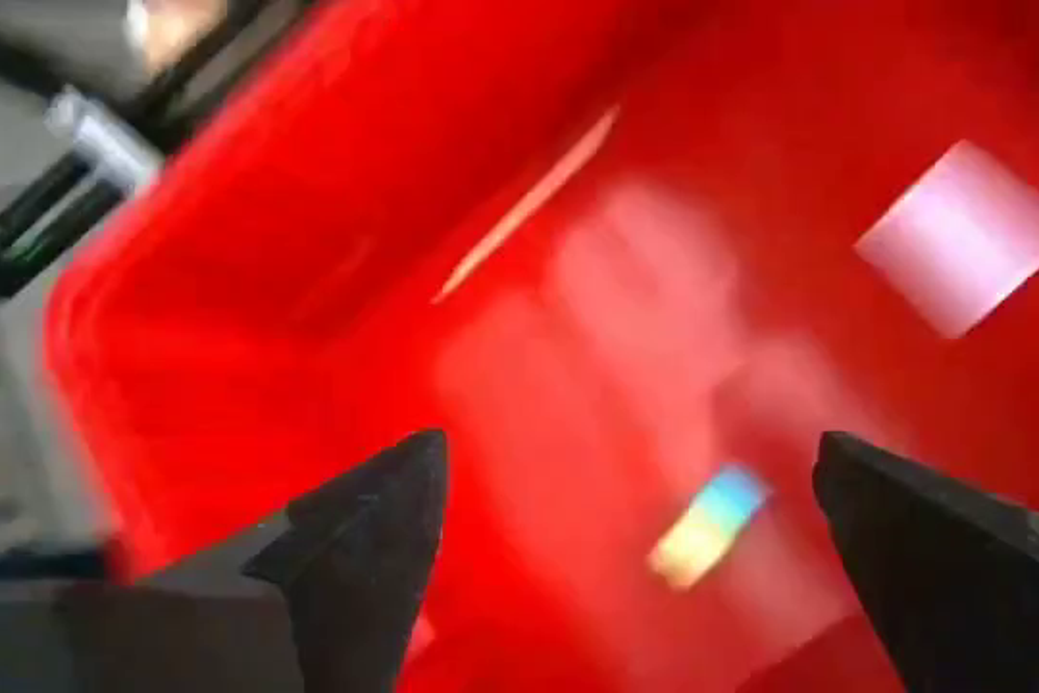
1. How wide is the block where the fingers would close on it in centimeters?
3.8 cm
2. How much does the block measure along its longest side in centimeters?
9.2 cm
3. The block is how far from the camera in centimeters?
39.8 cm
